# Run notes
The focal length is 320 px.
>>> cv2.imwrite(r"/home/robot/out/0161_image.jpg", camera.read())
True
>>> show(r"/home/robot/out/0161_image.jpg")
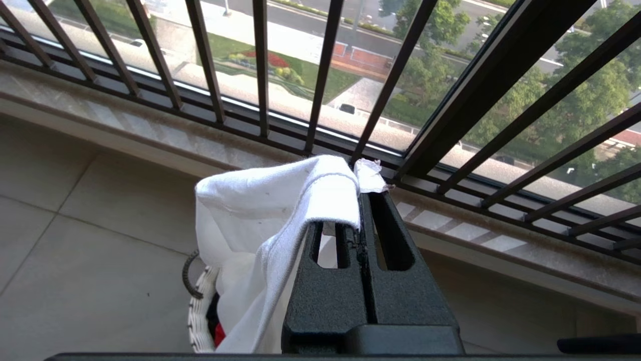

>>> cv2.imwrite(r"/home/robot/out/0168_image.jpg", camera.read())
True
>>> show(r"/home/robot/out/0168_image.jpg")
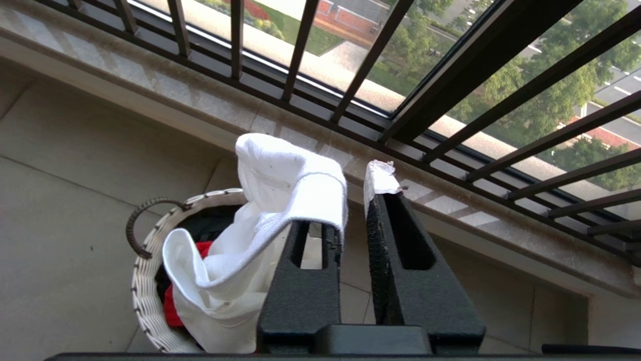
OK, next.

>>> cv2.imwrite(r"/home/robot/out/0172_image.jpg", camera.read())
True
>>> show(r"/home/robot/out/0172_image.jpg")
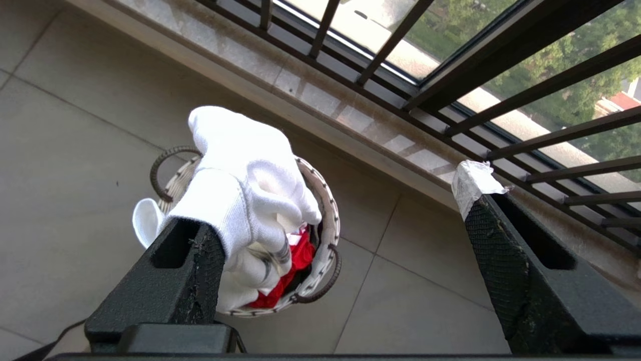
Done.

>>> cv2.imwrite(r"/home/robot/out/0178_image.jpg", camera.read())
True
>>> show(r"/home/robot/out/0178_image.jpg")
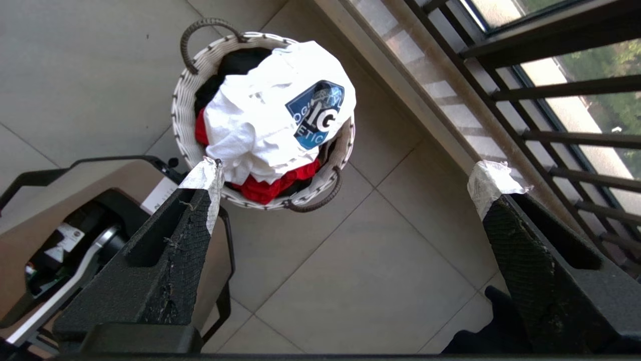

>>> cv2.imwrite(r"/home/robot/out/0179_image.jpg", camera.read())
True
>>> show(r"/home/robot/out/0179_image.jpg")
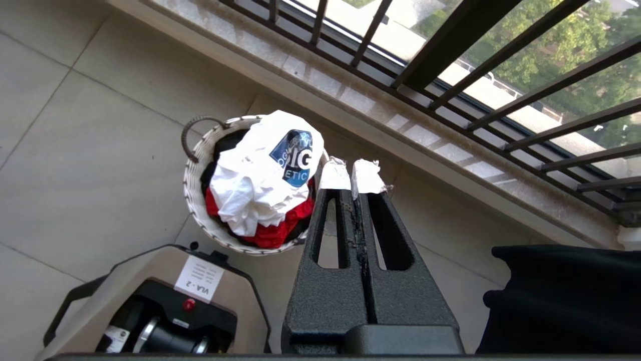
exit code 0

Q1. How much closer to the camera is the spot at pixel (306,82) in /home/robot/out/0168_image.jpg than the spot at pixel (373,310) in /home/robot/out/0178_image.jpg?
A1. 442 millimetres

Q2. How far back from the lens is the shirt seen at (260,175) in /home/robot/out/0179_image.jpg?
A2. 733 millimetres

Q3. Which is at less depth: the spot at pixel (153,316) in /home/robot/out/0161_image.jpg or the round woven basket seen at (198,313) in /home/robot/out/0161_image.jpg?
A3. The round woven basket seen at (198,313) in /home/robot/out/0161_image.jpg

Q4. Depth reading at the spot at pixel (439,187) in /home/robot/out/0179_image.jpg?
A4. 1323 millimetres

